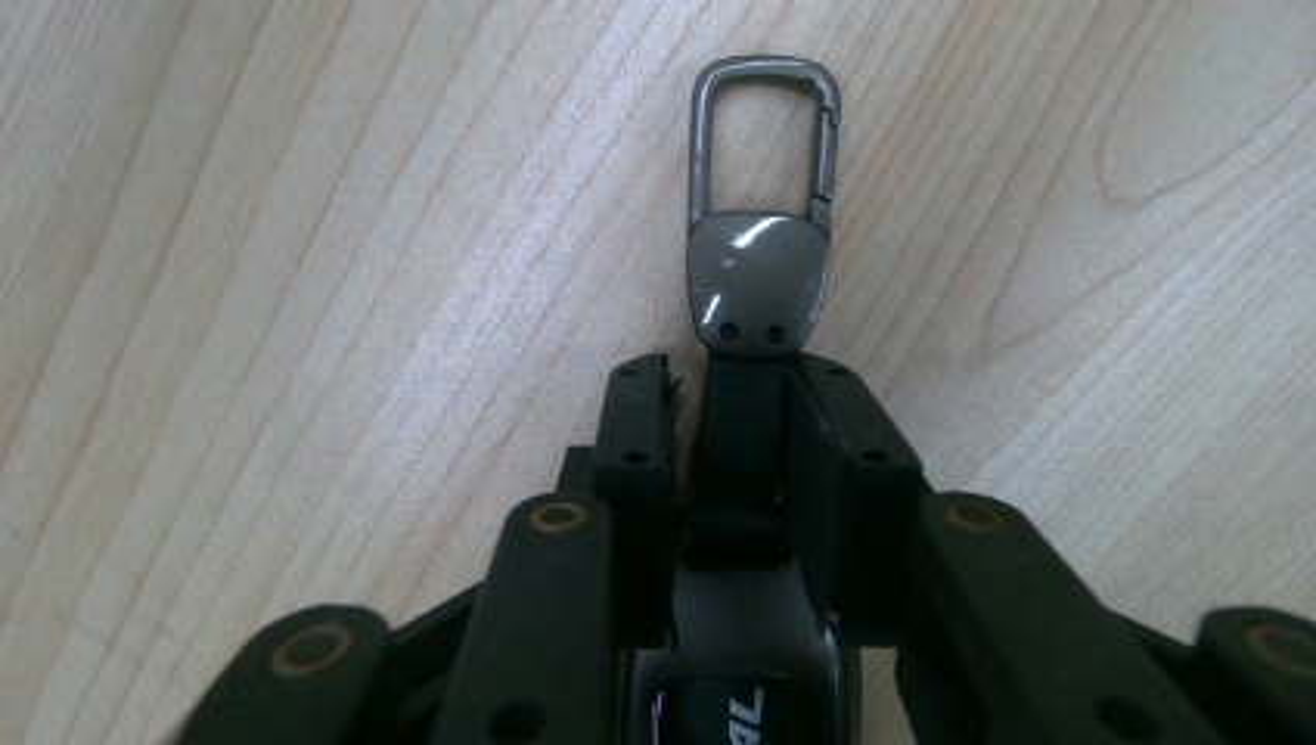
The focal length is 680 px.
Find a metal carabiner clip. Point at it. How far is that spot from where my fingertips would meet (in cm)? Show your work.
Where the fingertips would meet: at (715, 417), depth ≈ 11.4 cm
Metal carabiner clip: at (755, 256), depth ≈ 8.5 cm
Forward = object depth - fingertip depth = 8.5 - 11.4 = -2.9 cm
Right of the fingertips ≈ 0.3 cm
Down from the fingertips ≈ -2.2 cm
Total distance = √(forward² + right² + down²) = √((-2.9)² + 0.3² + (-2.2)²) = 3.7 cm
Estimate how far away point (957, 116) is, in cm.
9.9
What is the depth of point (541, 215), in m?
0.11
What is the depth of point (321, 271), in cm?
10.9
